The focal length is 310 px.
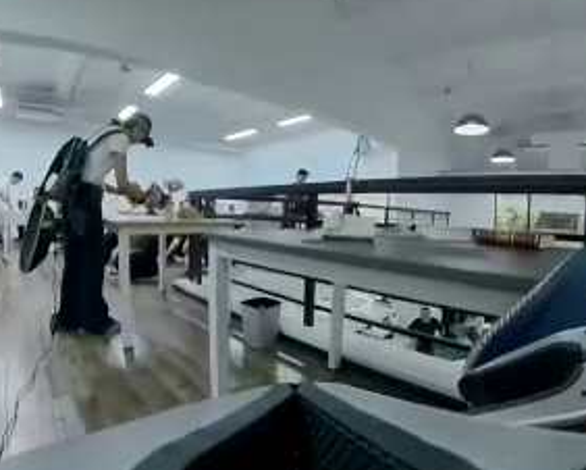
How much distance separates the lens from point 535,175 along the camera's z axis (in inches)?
41.50

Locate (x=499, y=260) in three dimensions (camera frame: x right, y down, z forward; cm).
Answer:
(43.0, 5.5, 58.5)

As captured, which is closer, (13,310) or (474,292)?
(474,292)

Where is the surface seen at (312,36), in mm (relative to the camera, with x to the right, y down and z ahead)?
(263, -2611, 3699)

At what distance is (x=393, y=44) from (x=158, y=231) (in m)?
4.524

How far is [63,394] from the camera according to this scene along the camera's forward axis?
111.8 cm

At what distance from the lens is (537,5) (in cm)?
278.0

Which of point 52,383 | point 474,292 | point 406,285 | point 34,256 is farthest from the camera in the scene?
point 34,256

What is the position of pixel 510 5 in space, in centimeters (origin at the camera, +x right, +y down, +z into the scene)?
(273.7, -288.1, 293.3)

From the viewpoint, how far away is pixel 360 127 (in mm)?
4693

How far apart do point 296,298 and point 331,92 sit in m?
3.154

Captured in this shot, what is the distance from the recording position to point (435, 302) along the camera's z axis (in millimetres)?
542

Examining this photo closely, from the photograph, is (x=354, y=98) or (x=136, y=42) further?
(x=354, y=98)

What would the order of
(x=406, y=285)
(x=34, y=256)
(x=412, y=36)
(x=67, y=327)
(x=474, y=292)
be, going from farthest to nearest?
1. (x=412, y=36)
2. (x=67, y=327)
3. (x=34, y=256)
4. (x=406, y=285)
5. (x=474, y=292)

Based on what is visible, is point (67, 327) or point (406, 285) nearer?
point (406, 285)

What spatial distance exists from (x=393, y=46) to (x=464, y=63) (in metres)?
1.260

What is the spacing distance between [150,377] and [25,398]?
1.918 ft

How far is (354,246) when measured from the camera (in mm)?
780

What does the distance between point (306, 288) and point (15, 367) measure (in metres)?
1.710

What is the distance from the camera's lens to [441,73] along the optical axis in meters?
4.878

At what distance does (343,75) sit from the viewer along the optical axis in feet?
13.863

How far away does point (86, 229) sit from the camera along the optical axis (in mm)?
1663

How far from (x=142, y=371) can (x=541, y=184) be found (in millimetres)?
1986
